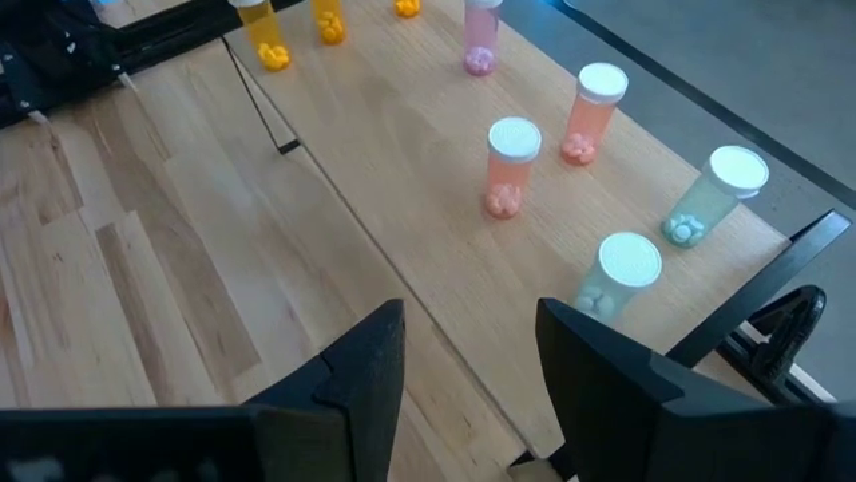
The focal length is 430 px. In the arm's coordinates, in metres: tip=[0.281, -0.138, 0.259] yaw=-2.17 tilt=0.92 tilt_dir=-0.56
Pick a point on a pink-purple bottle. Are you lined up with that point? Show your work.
Pink-purple bottle: at (478, 32)
Where the gripper would land if lowered vertically: (467, 448)
Gap right in the image: about 0.013 m
Gap up in the image: about 0.240 m
Image right, in the arm's axes = (cos(yaw), sin(yaw)) = (cos(-2.17), sin(-2.17)) = (-0.564, -0.826)
Image up, in the arm's axes = (-sin(yaw), cos(yaw)) = (0.826, -0.564)
Move = gap right * image right + gap up * image up = 0.013 * (-0.564, -0.826) + 0.240 * (0.826, -0.564) = (0.191, -0.146) m
Goal = tip + move = (0.281, -0.138) + (0.191, -0.146) = (0.472, -0.284) m
Length of the move = sqrt(0.191^2 + (-0.146)^2) = 0.240 m
Lined up (within 0.02 m)? 0.240 >= 0.02, so no
